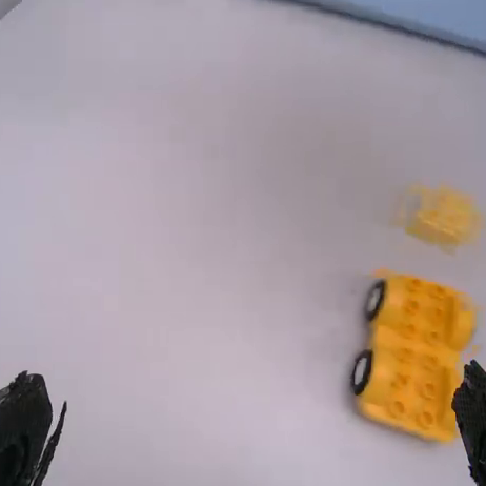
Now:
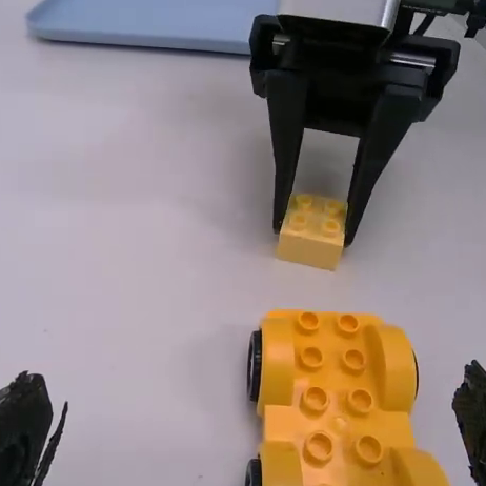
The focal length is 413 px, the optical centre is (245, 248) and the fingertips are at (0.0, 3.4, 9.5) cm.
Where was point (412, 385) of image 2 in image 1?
[468, 338]
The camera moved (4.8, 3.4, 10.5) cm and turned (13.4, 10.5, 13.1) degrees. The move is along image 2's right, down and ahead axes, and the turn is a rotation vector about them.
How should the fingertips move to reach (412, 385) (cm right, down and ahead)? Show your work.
Same point in image 1: (468, 338)
Lens distortion: small
Without the rotation = (468, 338) rotated by (-13.4, -10.5, -13.1) degrees = (414, 388)
Shift in y = 388 - 385 = 3 px, too small to triangulate
Estimated depth ≈ 14.5 cm
Right of the camera = (x - centre x) * depth / focal length = (412 - 245) * 14.5 / 413 = 5.9 cm
Down from the camera = (y - centre y) * depth / focal length = (385 - 248) * 14.5 / 413 = 4.8 cm
Offset = (right, down, depth) - fingertips = (5.9, 4.8, 14.5) - (0.0, 3.4, 9.5) = (5.9, 1.4, 5.0) cm
Between the fingers? no
